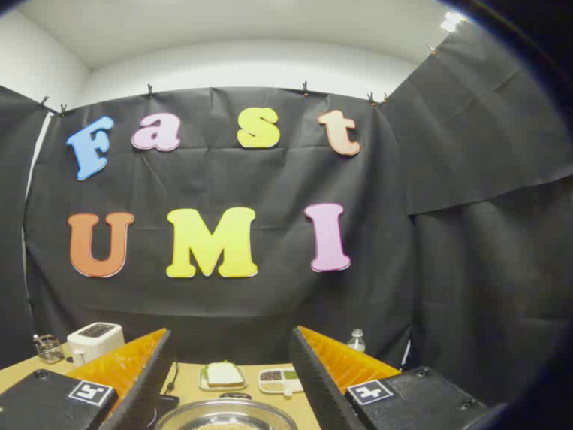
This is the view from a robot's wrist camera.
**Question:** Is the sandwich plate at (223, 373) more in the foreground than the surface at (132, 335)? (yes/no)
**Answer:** yes

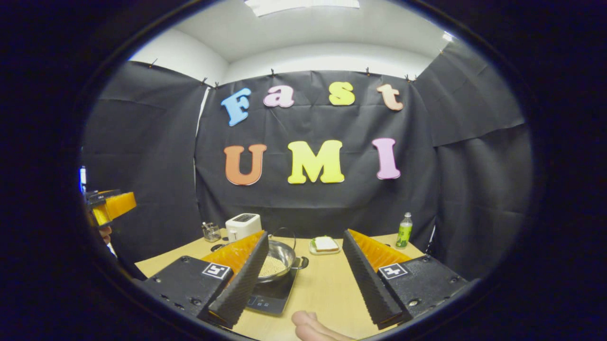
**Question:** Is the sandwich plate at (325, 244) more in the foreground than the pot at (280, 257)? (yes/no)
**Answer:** no

